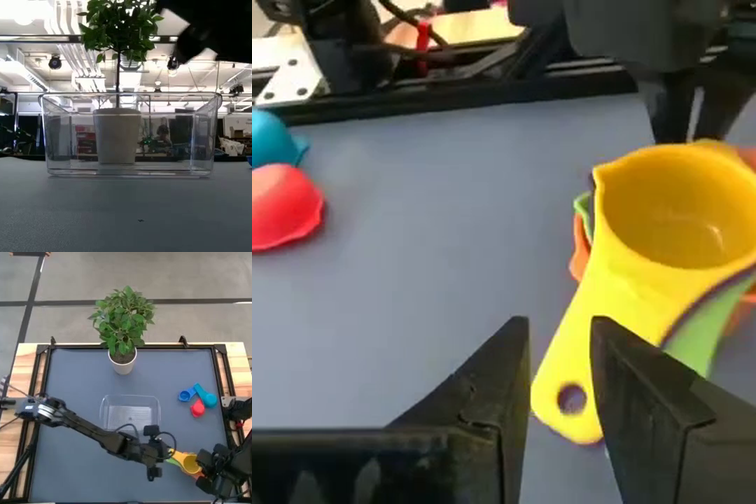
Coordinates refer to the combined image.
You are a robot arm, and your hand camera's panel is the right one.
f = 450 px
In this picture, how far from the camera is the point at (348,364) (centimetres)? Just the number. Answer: 23.5
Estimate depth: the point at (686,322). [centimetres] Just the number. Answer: 15.7
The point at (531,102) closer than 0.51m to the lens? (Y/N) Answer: Y.
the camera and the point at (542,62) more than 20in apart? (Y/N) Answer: N.
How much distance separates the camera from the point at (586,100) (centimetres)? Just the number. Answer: 34.6
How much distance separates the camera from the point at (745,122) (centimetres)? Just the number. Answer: 30.1
